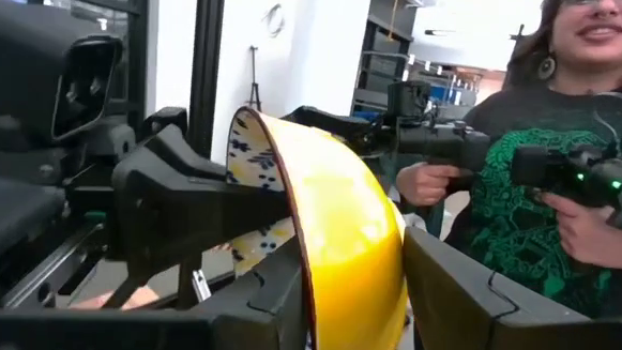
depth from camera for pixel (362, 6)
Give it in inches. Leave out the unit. 109.6
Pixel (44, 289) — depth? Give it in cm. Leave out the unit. 12.3
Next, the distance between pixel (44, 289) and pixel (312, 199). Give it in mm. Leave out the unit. 106
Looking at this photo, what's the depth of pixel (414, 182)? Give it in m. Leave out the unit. 0.612
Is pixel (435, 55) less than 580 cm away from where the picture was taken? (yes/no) Yes
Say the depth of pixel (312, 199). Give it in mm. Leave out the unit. 87
